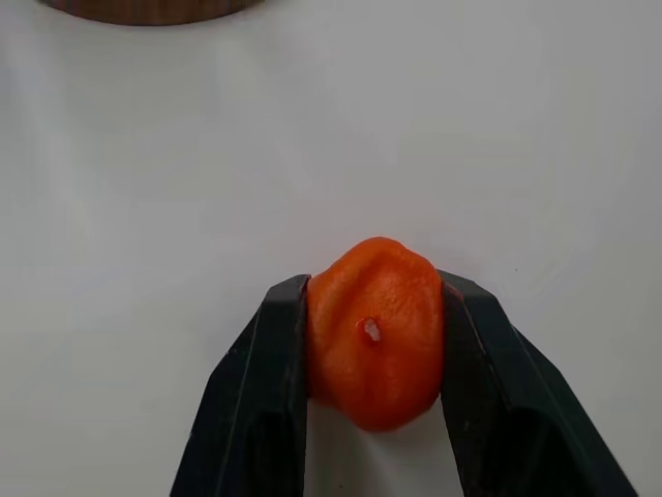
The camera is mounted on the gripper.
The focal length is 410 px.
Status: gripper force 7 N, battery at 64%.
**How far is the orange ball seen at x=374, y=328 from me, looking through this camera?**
80 mm

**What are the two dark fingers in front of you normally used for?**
Gripping and holding objects

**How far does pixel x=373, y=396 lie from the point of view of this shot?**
77 mm

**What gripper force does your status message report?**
The reported gripper force is 7 N.

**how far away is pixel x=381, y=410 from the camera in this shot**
78 mm

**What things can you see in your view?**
Orange lump, dark gripper fingers, white surface, edge of a brown object

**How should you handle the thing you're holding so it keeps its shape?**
Grip it gently and avoid squeezing harder than needed, since it looks soft and could dent.

